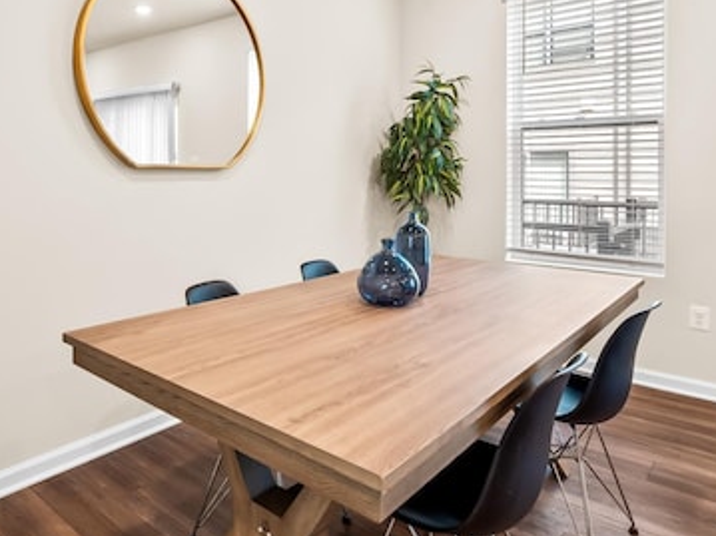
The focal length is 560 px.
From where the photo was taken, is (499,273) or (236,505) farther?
(499,273)

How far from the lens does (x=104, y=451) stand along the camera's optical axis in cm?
246

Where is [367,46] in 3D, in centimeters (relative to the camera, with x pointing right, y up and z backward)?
(6, 156, -382)

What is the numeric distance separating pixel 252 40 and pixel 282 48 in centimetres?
28

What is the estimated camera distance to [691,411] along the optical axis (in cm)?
313

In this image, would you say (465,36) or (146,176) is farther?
(465,36)

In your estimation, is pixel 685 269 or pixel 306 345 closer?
pixel 306 345

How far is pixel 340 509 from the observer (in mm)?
2021

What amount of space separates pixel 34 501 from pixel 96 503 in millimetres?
247

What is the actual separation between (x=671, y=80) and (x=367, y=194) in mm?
1897

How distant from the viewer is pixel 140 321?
1691mm

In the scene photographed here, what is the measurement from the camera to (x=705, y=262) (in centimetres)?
326

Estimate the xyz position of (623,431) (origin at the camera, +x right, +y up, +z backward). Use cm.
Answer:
(123, -76, -286)

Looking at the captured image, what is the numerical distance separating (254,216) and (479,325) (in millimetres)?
1705

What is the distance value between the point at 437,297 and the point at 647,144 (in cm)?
202

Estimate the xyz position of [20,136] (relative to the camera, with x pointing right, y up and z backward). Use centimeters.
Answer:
(-133, 52, -201)

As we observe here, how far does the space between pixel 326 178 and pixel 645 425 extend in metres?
2.17

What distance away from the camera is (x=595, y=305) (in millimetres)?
1998

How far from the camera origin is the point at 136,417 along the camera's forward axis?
2.60 meters

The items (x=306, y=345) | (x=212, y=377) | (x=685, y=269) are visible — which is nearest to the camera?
(x=212, y=377)

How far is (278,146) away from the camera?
3193mm

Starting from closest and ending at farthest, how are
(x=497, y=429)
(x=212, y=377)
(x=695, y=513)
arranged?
(x=212, y=377) < (x=695, y=513) < (x=497, y=429)

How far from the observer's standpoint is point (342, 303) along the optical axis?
6.54 ft
